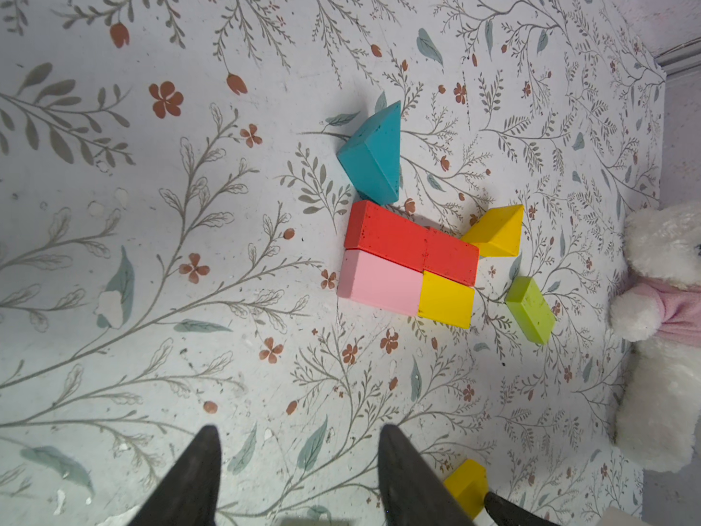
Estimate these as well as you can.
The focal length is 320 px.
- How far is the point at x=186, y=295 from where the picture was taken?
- 154 millimeters
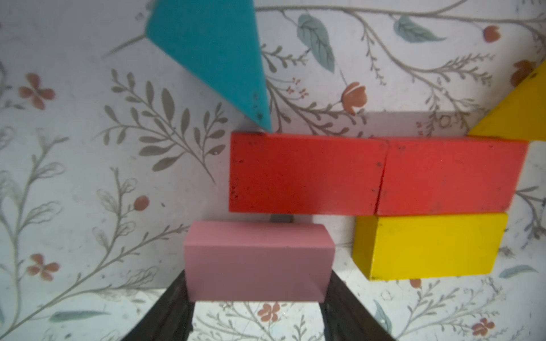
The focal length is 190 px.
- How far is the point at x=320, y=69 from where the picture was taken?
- 80 millimeters
